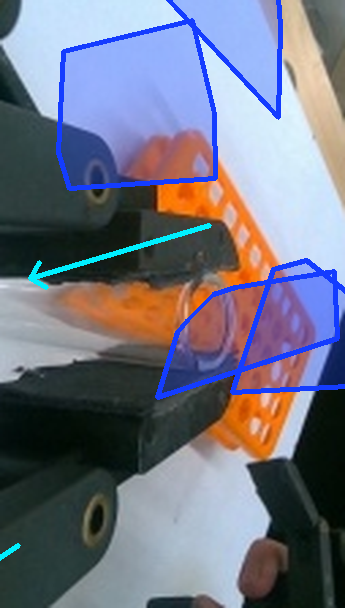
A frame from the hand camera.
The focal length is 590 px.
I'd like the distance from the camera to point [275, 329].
0.457m.

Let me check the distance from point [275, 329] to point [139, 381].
0.377m.

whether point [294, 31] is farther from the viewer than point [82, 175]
Yep.

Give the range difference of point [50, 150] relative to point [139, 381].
-0.025m.

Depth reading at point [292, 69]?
0.554m.

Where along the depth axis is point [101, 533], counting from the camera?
0.078m.

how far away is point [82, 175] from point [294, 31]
0.561m.

